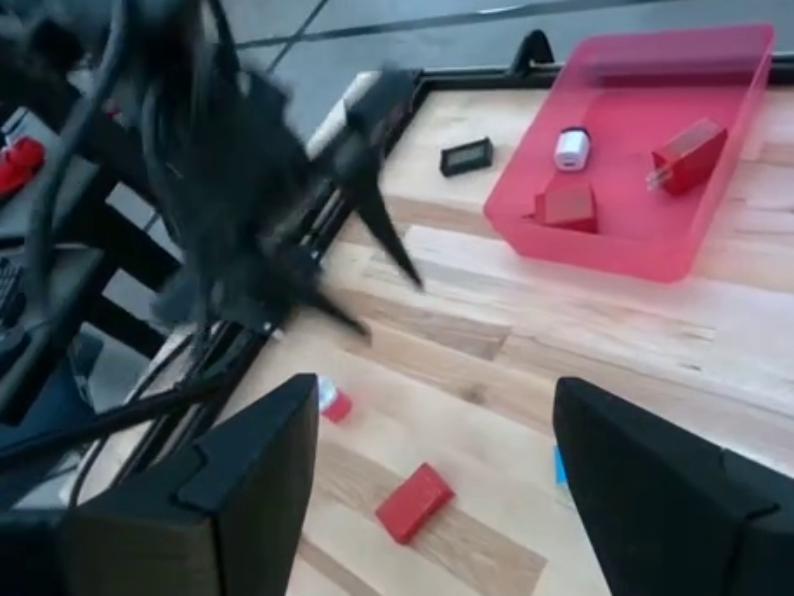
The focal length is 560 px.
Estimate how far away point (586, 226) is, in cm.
53.5
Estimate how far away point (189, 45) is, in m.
0.24
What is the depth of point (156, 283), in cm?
106.1
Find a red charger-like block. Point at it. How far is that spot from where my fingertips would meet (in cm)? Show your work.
Where the fingertips would meet: at (439, 398), depth: about 10.9 cm
Red charger-like block: at (564, 205), depth: about 54.6 cm
Forward = object depth - fingertip depth = 54.6 - 10.9 = 43.7 cm
Right of the fingertips: about 16.4 cm
Down from the fingertips: about -11.4 cm
Distance = sqrt(forward^2 + right^2 + down^2) = sqrt(43.7^2 + 16.4^2 + (-11.4)^2) = 48.0 cm
